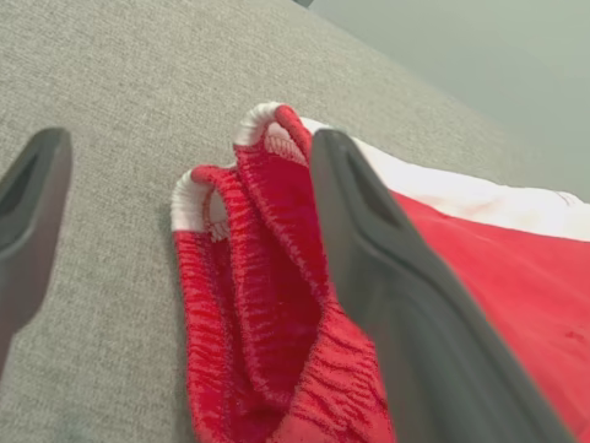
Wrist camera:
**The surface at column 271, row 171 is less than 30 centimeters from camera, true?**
Yep.

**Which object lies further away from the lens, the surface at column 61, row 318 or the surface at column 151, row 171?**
The surface at column 151, row 171.

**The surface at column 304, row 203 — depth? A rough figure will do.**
About 21 centimeters.

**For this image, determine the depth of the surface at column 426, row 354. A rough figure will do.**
About 8 centimeters.

